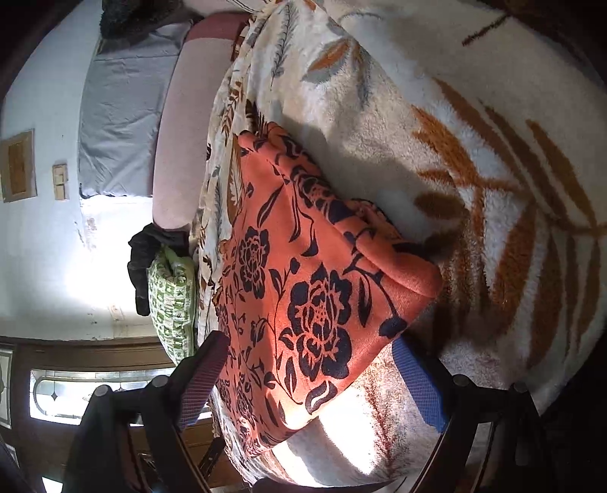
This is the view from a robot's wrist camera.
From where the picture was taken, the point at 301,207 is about 14.5cm away.
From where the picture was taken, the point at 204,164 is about 56.5cm away.
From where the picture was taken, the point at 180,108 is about 45.5cm away.
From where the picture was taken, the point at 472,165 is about 6.0cm away.
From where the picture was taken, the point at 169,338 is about 73.2cm away.
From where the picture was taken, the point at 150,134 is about 52.7cm away.
